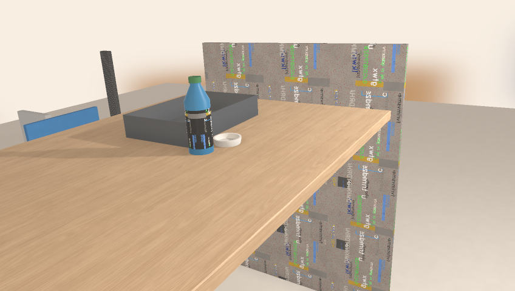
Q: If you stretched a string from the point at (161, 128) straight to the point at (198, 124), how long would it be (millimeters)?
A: 156 millimeters
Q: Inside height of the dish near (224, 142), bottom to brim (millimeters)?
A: 13 millimeters
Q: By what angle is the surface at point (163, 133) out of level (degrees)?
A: 90 deg
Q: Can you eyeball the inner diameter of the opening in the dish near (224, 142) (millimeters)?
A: 64 millimeters
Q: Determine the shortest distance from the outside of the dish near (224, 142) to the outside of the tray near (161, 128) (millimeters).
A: 34 millimeters
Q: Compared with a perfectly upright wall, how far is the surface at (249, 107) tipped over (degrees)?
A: 0 deg
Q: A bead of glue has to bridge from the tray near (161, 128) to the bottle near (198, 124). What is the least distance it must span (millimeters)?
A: 13 millimeters
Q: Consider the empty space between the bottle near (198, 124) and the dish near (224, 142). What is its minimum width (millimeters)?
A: 14 millimeters
